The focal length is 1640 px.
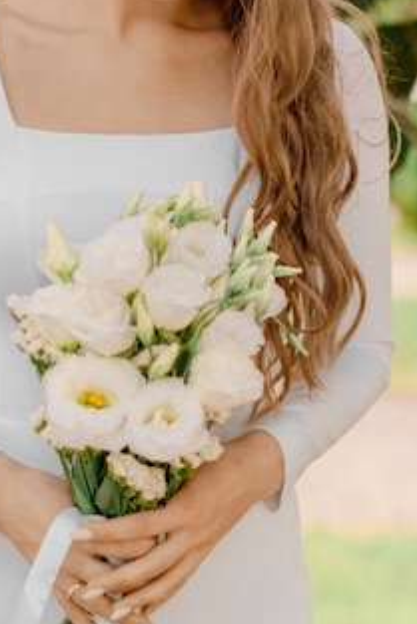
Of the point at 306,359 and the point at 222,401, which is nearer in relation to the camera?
the point at 222,401

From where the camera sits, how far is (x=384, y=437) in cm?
1057

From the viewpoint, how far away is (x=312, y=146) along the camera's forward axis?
223 centimetres

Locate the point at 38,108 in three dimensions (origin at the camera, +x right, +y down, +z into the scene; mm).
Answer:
(-231, -277, 2222)

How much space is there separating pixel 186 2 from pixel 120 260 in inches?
27.5

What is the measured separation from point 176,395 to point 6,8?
779 mm

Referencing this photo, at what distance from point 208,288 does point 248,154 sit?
442 millimetres

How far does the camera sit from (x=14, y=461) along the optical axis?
207cm

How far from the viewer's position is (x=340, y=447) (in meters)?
10.4

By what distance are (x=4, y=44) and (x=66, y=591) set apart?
768 millimetres

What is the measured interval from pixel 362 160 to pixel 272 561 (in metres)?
0.57

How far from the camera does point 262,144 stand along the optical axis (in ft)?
7.17

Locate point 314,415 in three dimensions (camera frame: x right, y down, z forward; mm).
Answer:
(142, 139, 2234)

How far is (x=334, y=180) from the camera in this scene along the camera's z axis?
2204 millimetres

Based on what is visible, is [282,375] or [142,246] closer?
[142,246]

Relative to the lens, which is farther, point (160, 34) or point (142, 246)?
point (160, 34)

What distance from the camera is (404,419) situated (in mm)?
11126

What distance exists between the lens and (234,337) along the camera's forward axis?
1.83 m

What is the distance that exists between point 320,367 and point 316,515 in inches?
257

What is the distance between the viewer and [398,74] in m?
3.51

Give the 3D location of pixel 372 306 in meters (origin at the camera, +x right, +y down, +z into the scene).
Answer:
(0.23, -0.01, 2.31)
